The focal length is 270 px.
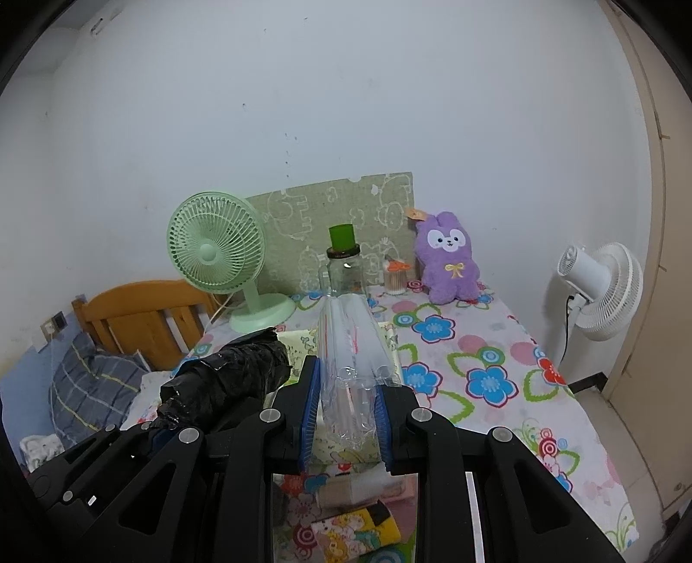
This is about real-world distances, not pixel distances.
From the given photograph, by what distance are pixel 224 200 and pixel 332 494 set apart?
18.58 inches

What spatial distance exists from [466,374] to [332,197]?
1.604ft

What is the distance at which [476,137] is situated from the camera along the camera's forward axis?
51.7 cm

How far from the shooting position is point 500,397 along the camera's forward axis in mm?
299

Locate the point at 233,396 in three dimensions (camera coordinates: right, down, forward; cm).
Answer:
(-5.0, 4.5, 10.7)

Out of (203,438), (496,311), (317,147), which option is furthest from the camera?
(317,147)

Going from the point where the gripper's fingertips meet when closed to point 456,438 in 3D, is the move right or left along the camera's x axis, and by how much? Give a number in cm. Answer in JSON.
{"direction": "right", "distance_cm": 3.2}

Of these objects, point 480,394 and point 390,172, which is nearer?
point 480,394

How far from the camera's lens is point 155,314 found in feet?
2.488

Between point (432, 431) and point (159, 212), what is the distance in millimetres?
866

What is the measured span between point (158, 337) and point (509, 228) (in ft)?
3.929

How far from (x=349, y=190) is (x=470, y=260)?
0.326 meters

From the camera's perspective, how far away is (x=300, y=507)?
0.703 ft

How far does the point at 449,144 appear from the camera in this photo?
1.758ft

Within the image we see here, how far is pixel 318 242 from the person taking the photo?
0.668 metres

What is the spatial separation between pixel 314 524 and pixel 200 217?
495 millimetres

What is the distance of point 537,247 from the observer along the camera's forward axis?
0.622 metres

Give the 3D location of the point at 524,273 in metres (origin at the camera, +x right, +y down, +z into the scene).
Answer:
(0.538, -0.068, 0.659)

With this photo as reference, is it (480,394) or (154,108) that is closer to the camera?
(480,394)

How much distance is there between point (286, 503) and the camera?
0.218m

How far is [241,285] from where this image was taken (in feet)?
1.697

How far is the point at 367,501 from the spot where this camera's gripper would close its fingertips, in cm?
18.0

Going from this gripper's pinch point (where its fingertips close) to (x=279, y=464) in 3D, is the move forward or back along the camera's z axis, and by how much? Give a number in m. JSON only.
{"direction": "back", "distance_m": 0.065}

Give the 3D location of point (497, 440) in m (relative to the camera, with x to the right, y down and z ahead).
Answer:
(0.045, 0.042, 0.060)

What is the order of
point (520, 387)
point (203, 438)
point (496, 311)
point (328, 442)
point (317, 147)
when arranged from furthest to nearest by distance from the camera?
point (317, 147) → point (496, 311) → point (520, 387) → point (328, 442) → point (203, 438)

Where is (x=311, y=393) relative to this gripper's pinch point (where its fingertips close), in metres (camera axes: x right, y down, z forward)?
(-0.013, -0.002, -0.039)

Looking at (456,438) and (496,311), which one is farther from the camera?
(496,311)
